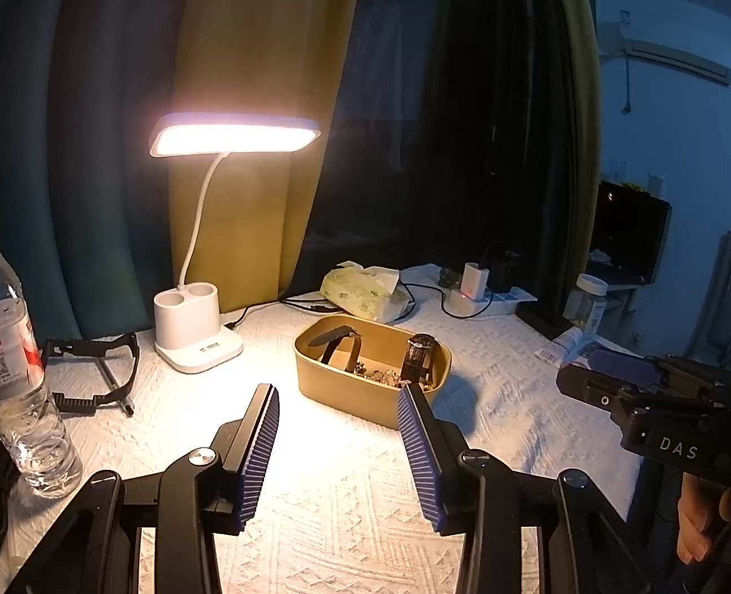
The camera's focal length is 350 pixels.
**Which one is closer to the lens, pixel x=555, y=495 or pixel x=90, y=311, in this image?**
Pixel x=555, y=495

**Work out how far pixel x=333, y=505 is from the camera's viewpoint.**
0.238 m

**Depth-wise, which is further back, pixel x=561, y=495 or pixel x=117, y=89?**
Pixel x=117, y=89

